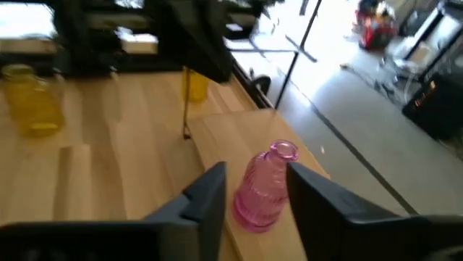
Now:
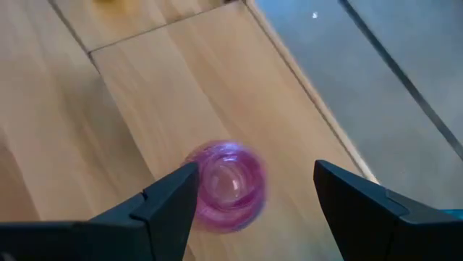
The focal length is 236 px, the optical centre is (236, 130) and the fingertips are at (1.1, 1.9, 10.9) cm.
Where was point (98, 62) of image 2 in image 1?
[189, 126]
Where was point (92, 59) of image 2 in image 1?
[186, 124]
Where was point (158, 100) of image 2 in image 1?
[221, 148]
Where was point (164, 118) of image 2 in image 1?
[223, 157]
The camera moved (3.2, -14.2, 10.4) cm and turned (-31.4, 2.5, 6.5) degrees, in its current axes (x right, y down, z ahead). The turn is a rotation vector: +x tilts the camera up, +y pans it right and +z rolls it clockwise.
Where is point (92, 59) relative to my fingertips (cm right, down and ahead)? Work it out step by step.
In image 1: (186, 124)
Lens distortion: small
Corrected for the turn = (186, 124) rotated by (31.4, -2.5, -6.5) degrees = (156, -15)
Disparity in y = -15 - 59 = -74 px
Pixels from centre = -15 - 130 = -145 px
Depth = (focal length * move down - pixels from centre * move ahead) / disparity = (236 * (-14.2) - (-145) * 10.4) / (-74) = (-3351.2 - (-1508)) / (-74) = -1843.2 / (-74) = 24.9 cm
Right of the camera ≈ -15.3 cm
Down from the camera ≈ -7.6 cm
From the fingertips = (right, down, depth) - fingertips = (-15.3, -7.6, 24.9) - (1.1, 1.9, 10.9) = (-16.4, -9.5, 14.0) cm
Between the fingers? no
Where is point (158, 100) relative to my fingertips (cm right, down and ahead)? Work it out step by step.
In image 1: (221, 148)
Lens distortion: small
Corrected for the turn = (221, 148) rotated by (31.4, -2.5, -6.5) degrees = (202, 12)
Disparity in y = 12 - 100 = -88 px
Pixels from centre = 12 - 130 = -118 px
Depth = (focal length * move down - pixels from centre * move ahead) / disparity = (236 * (-14.2) - (-118) * 10.4) / (-88) = (-3351.2 - (-1227.2)) / (-88) = -2124 / (-88) = 24.1 cm
Right of the camera = (x - centre x) * depth / focal length = (158 - 236) * 24.1 / 236 = -8.0 cm
Down from the camera = (y - centre y) * depth / focal length = (100 - 130) * 24.1 / 236 = -3.1 cm
From the fingertips = (right, down, depth) - fingertips = (-8.0, -3.1, 24.1) - (1.1, 1.9, 10.9) = (-9.1, -5.0, 13.2) cm
Between the fingers? no
